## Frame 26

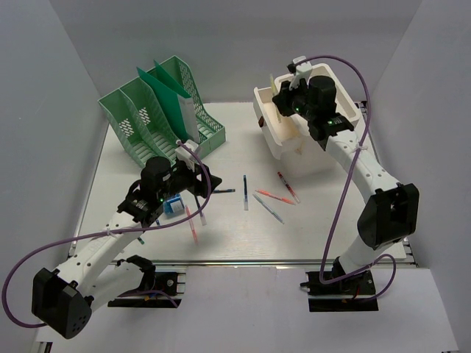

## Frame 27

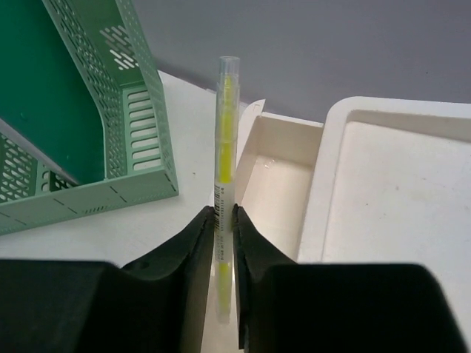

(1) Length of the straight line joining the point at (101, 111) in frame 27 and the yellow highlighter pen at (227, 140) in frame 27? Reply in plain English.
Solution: A string stretched from the point at (101, 111) in frame 27 to the yellow highlighter pen at (227, 140) in frame 27 would measure 16.2 inches.
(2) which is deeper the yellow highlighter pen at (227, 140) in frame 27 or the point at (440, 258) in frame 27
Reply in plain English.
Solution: Of the pair the yellow highlighter pen at (227, 140) in frame 27 and the point at (440, 258) in frame 27, the one farther out is the point at (440, 258) in frame 27.
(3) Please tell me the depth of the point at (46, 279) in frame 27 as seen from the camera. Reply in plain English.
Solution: Judging by eye, the point at (46, 279) in frame 27 is 1.3 inches from the camera.
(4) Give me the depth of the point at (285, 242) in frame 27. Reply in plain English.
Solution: The camera depth at the point at (285, 242) in frame 27 is 10.7 inches.
